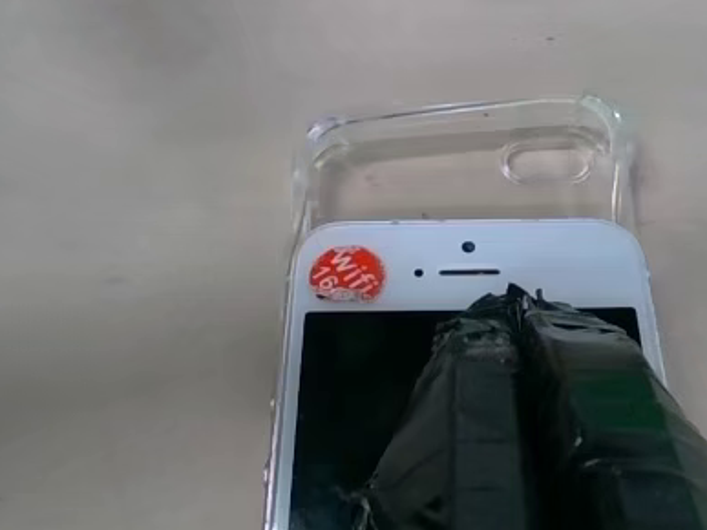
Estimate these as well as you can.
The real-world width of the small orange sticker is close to 12 mm.
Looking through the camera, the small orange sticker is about 110 mm away.
